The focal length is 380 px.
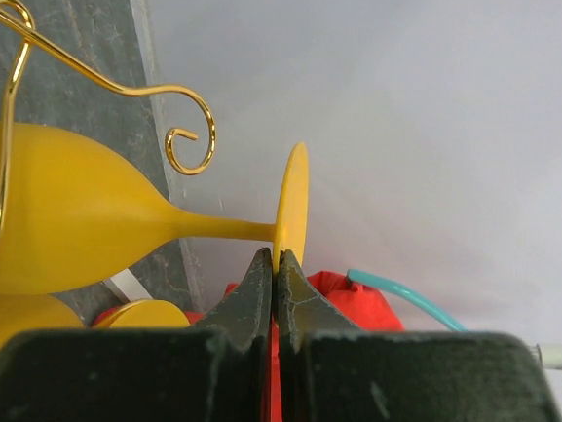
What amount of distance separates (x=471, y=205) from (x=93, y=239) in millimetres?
451

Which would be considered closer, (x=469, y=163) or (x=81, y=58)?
(x=469, y=163)

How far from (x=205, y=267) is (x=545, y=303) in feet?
1.612

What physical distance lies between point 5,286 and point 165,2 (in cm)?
55.8

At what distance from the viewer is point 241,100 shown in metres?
0.563

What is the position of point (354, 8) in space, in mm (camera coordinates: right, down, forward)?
(93, -259, 485)

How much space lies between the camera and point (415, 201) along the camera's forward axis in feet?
1.633

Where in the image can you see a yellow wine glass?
(77, 219)

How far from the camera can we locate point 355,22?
488 mm

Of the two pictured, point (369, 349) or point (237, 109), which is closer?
point (369, 349)

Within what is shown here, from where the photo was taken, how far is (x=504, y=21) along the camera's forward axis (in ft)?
1.401

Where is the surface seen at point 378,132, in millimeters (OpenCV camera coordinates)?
(128, -103, 499)

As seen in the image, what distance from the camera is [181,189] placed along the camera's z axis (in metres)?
0.629

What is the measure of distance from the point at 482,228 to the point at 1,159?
491 mm

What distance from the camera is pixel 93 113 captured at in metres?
0.510

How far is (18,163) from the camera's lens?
0.470ft

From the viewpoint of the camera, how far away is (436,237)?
0.497 meters

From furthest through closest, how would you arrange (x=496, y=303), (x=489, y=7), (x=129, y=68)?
(x=129, y=68), (x=496, y=303), (x=489, y=7)
